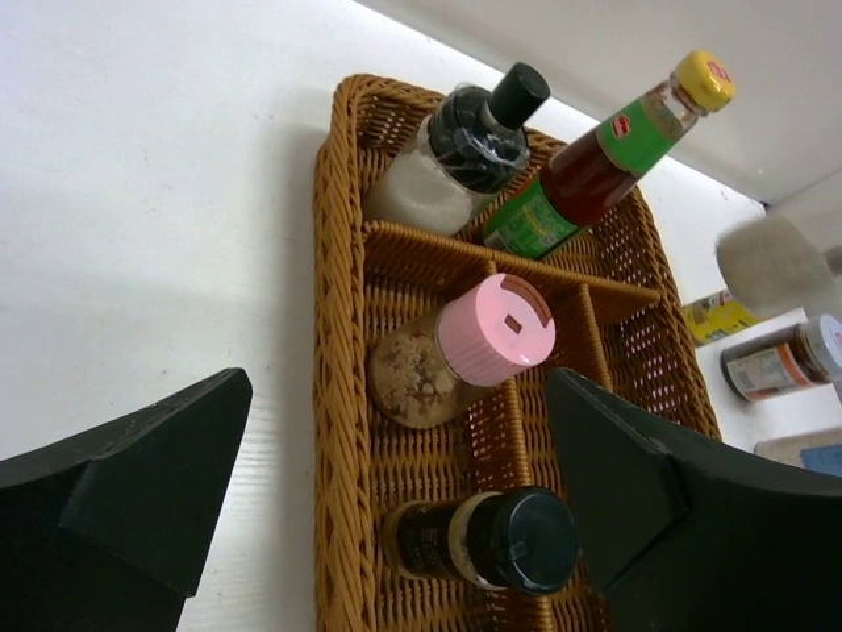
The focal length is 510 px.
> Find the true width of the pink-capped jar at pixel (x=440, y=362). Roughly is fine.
about 5cm
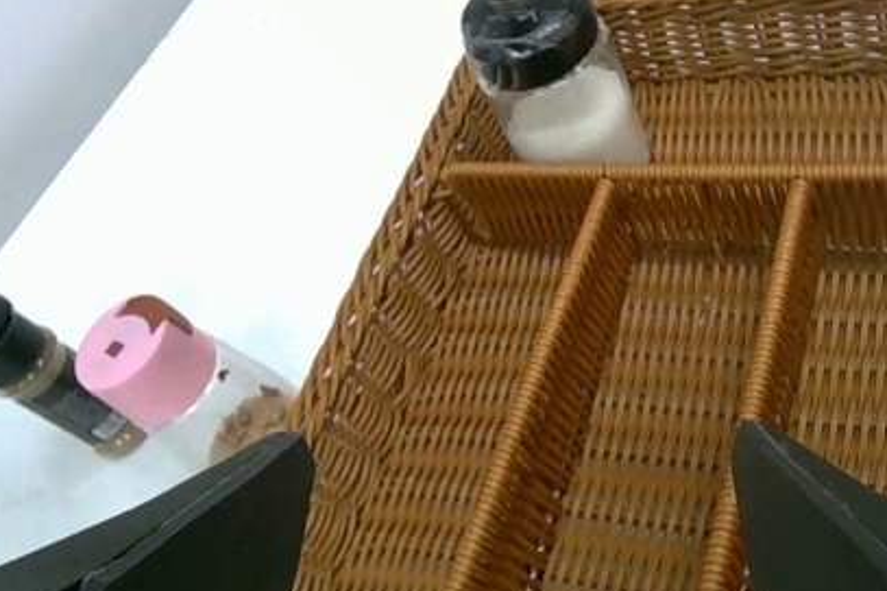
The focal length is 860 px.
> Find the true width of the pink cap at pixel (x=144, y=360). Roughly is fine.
about 5cm
